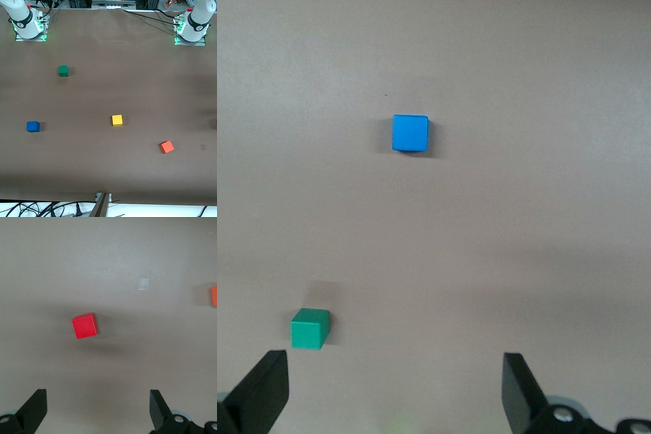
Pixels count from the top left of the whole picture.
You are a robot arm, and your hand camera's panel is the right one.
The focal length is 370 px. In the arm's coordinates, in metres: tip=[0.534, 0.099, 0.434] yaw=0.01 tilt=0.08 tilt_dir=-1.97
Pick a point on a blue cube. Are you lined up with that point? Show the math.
Blue cube: at (410, 132)
Going straight down, the gripper lands at: (422, 213)
Offset right in the image: about -0.015 m
Offset up in the image: about 0.124 m
Image right, in the arm's axes = (cos(yaw), sin(yaw)) = (cos(0.01), sin(0.01)) = (1.000, 0.010)
Image up, in the arm's axes = (-sin(yaw), cos(yaw)) = (-0.010, 1.000)
Move = offset right * image right + offset up * image up = -0.015 * (1.000, 0.010) + 0.124 * (-0.010, 1.000) = (-0.016, 0.124) m
Target = tip + move = (0.534, 0.099) + (-0.016, 0.124) = (0.518, 0.223) m
Distance to move = sqrt((-0.016)^2 + 0.124^2) = 0.125 m
Lined up (within 0.02 m)? 0.125 >= 0.02, so no
